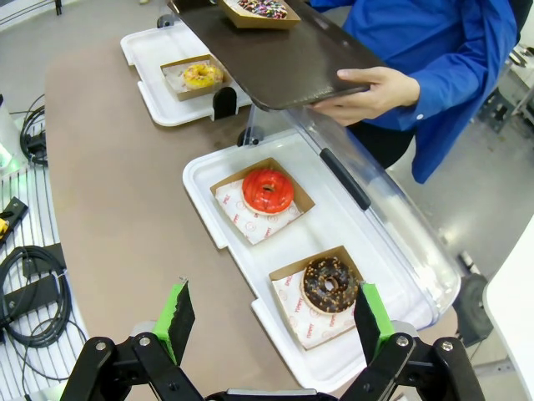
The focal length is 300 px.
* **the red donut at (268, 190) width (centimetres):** 9
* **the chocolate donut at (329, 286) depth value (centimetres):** 46
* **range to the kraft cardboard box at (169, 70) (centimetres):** 69
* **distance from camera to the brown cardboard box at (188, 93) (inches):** 25
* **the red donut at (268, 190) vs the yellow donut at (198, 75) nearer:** red donut
